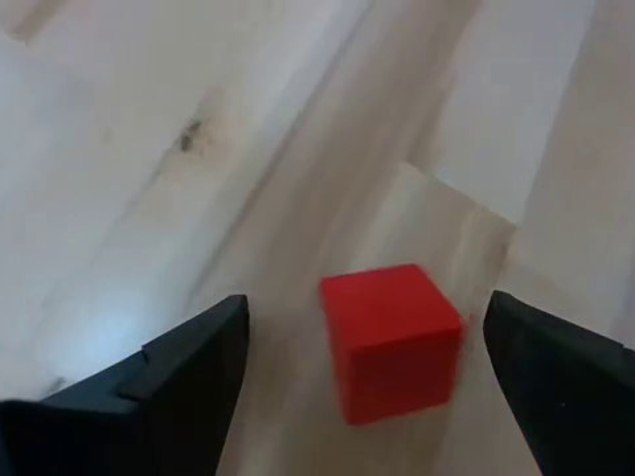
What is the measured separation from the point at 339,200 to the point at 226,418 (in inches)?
2.62

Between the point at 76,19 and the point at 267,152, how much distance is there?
0.224ft

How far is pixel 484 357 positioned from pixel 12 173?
0.14 m

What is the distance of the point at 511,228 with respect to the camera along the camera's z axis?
0.14 metres

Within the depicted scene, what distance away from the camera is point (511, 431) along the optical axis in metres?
0.12

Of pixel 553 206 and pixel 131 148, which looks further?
pixel 553 206

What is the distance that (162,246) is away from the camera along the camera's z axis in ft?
0.37

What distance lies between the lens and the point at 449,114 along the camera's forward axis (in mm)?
143

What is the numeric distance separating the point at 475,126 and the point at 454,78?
0.02 m

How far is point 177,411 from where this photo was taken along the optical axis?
68mm

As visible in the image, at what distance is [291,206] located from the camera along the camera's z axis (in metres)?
0.12

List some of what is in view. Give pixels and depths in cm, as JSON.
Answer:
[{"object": "small red cube", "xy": [390, 340], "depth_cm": 9.3}]

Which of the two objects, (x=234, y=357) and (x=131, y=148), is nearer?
(x=234, y=357)

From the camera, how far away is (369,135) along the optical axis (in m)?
0.14

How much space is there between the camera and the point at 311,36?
0.14 m

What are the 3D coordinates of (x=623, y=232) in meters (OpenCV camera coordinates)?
(0.106, -0.002, 0.145)

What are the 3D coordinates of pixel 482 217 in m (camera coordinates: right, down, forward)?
(0.052, -0.007, 0.135)

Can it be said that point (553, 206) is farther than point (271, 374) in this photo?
Yes
